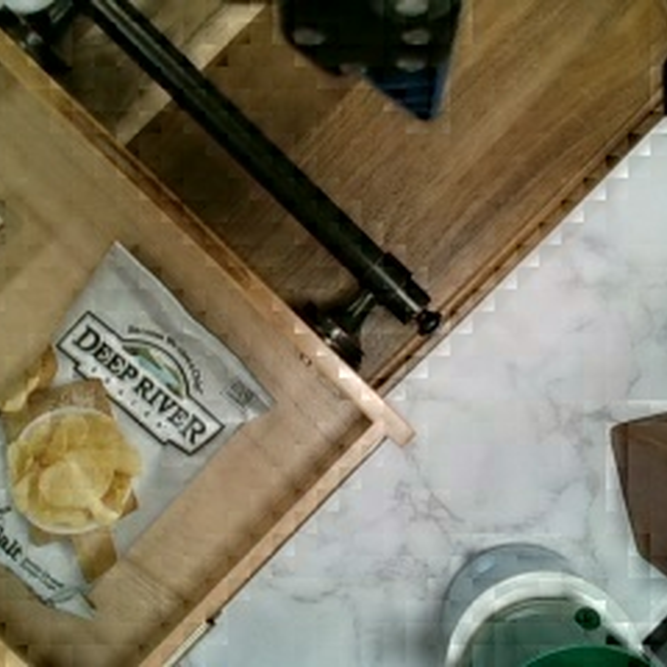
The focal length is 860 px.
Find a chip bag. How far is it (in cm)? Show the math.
Pixel: (62, 473)
Edge pixels: (22, 379), (169, 503)
Span in the image = sqrt((169 - 22)^2 + (503 - 379)^2) = 192 px
True span ≈ 10.7 cm
Depth = focal length * true span / span in the image = 860 * 10.7 / 192 = 47.9 cm
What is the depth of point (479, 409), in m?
0.553
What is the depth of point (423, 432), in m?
0.552
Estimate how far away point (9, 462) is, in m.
0.473
